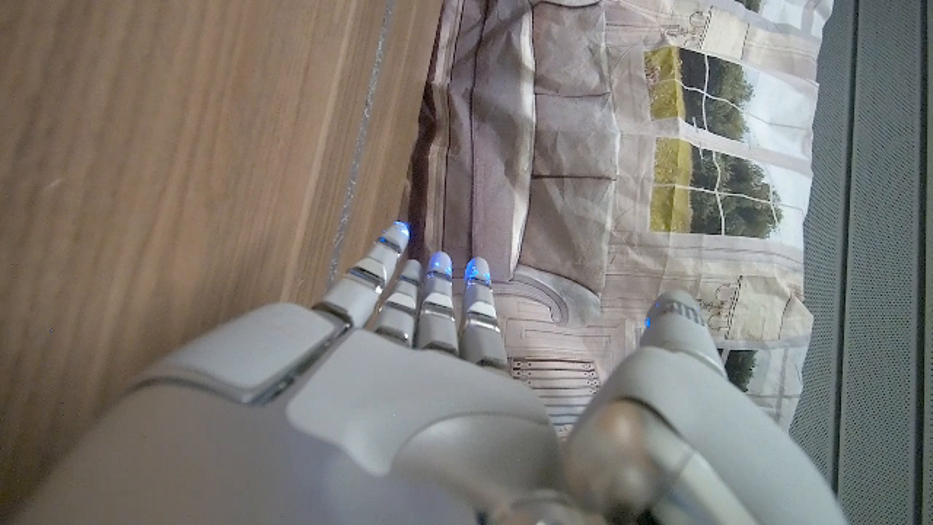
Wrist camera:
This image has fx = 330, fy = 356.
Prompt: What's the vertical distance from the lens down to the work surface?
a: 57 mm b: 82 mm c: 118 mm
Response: c

